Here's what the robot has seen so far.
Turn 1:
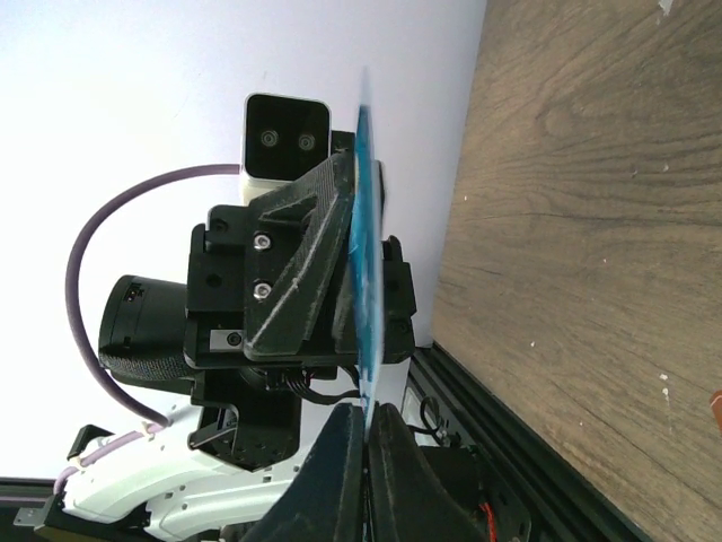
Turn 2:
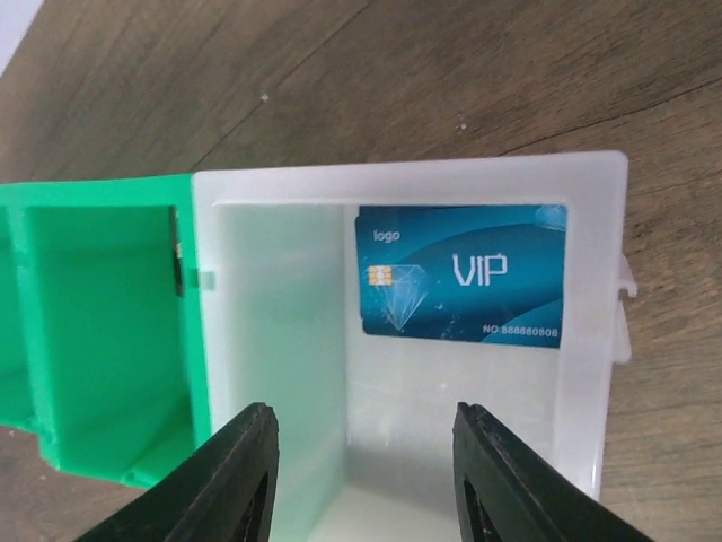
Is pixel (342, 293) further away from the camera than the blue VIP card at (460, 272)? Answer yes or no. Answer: yes
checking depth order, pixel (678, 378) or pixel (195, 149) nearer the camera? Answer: pixel (678, 378)
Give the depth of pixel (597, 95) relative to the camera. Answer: 15.2 cm
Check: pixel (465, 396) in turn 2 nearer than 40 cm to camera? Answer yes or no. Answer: yes
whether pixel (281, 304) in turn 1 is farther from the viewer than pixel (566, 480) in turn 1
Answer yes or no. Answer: no
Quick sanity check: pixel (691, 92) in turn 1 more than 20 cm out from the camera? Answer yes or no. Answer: yes
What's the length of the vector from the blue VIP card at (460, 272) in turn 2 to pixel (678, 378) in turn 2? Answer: 8.4 cm
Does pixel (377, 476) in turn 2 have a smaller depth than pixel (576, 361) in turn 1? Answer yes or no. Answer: yes
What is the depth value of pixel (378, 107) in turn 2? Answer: 19.2 cm
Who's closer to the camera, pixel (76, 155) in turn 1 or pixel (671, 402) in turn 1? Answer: pixel (671, 402) in turn 1
